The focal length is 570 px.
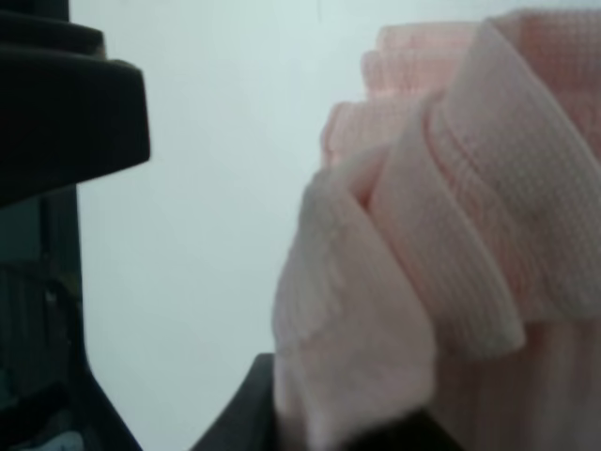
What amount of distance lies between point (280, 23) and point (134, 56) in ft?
0.458

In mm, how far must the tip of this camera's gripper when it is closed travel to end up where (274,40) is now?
149

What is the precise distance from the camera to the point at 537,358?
0.116m

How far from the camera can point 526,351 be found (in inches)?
4.53

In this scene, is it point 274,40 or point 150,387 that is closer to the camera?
point 274,40

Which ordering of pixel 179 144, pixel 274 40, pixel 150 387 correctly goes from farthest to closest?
1. pixel 150 387
2. pixel 179 144
3. pixel 274 40

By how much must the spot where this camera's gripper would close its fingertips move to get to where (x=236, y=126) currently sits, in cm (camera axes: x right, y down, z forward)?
(-3.2, -7.5, 13.8)

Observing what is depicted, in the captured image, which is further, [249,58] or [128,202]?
[128,202]

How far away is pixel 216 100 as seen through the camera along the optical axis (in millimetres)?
268

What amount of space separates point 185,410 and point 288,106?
216 mm

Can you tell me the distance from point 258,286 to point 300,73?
0.100m

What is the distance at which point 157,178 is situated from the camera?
0.335 metres

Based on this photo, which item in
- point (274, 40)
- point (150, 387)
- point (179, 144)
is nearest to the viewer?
point (274, 40)

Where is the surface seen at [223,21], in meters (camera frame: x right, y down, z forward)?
(-0.035, -0.090, 0.253)

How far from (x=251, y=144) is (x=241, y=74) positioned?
30 mm

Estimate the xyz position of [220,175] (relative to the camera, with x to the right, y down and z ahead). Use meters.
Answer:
(-0.040, -0.025, 0.276)

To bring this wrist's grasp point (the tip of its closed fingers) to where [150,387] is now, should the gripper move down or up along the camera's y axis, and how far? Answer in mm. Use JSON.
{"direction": "down", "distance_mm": 80}

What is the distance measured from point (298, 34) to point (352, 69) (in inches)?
1.30

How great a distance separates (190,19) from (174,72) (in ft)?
0.102

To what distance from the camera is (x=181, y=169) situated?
1.012 ft

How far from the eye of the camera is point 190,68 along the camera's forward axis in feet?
0.927

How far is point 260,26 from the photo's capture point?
23.3cm

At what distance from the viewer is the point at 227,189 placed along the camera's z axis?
0.895ft

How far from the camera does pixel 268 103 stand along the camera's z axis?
0.236 m

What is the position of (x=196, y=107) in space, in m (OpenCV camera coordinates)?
(-0.052, -0.059, 0.283)

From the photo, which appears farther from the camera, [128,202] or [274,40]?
[128,202]
